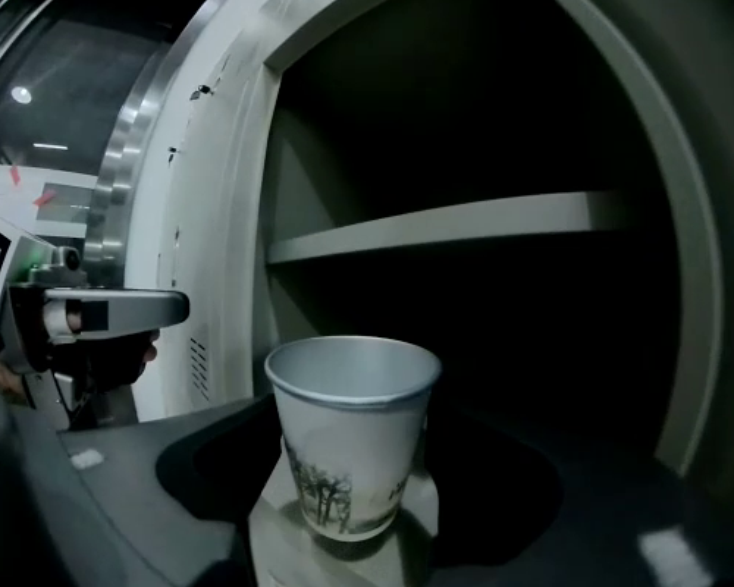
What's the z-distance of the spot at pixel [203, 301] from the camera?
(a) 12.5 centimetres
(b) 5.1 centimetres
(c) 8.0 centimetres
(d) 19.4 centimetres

(d)

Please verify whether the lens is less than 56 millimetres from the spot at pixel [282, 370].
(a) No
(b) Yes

(a)

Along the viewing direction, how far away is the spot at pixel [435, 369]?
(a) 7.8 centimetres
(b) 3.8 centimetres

(a)

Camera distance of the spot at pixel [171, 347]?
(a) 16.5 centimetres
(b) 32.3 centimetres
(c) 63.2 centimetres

(b)

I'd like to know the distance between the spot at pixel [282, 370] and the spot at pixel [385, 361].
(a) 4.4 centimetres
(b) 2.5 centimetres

(a)

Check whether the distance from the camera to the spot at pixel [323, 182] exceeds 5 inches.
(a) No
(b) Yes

(b)

